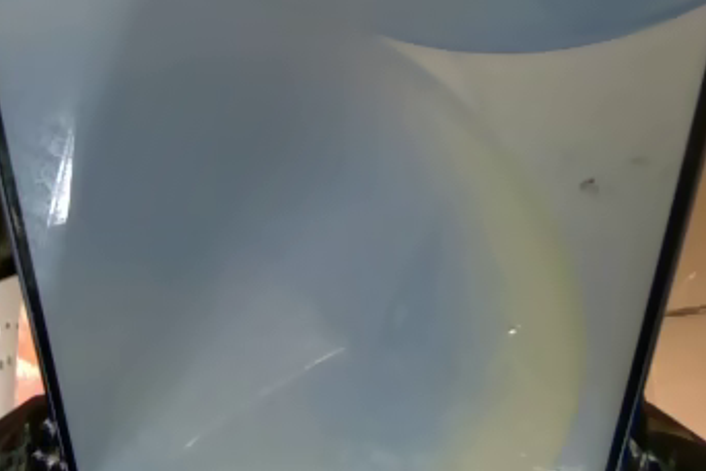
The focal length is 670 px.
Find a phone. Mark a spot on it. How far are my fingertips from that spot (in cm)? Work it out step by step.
Where the fingertips would meet: at (343, 429), depth ≈ 9.5 cm
Phone: at (350, 38), depth ≈ 6.6 cm
Forward = object depth - fingertip depth = 6.6 - 9.5 = -2.9 cm
Right of the fingertips ≈ 0.1 cm
Down from the fingertips ≈ -4.9 cm
Total distance = √(forward² + right² + down²) = √((-2.9)² + 0.1² + (-4.9)²) = 5.7 cm
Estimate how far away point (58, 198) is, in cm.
7.3
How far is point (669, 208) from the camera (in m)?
0.073
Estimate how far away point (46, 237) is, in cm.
7.5
